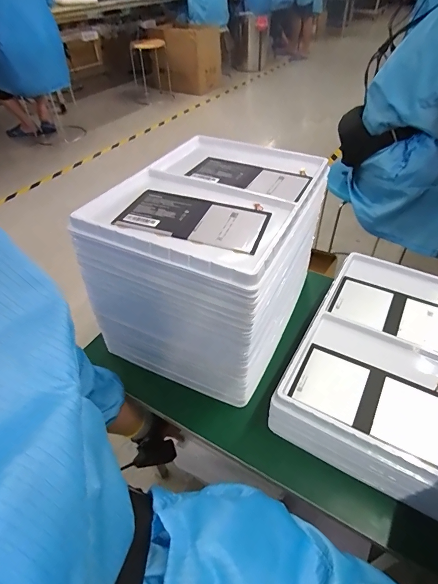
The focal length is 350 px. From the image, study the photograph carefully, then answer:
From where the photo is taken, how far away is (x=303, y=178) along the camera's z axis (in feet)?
1.70

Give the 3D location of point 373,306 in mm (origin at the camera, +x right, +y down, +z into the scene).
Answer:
(237, 22, 535)

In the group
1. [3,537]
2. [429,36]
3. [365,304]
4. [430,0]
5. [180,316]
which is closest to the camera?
[3,537]

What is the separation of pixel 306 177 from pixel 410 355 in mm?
291

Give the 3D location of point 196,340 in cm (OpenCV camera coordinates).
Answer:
(-2.8, 6.1, 43.7)

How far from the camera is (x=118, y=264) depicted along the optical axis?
0.41 metres

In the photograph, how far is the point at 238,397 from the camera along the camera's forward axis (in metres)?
0.48

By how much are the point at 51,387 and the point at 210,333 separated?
0.23m

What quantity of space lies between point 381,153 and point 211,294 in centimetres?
79.0

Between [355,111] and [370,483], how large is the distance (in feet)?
3.65

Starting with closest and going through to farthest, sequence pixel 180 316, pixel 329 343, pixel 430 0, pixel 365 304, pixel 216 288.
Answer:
pixel 216 288
pixel 180 316
pixel 329 343
pixel 365 304
pixel 430 0

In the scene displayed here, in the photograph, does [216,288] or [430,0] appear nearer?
[216,288]

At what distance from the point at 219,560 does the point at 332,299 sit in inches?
15.31

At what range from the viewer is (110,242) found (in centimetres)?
39.5

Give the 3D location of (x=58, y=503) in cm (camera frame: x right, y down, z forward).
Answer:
(-7.6, 10.0, 16.5)

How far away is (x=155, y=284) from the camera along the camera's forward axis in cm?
40.6

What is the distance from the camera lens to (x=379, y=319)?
512mm

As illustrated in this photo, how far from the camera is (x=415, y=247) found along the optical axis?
0.94 metres

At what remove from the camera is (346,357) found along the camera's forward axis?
46.2 cm

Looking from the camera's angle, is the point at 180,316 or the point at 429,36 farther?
the point at 429,36

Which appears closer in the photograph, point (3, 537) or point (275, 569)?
point (3, 537)

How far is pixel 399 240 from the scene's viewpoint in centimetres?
97.3

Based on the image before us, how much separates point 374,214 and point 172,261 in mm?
816
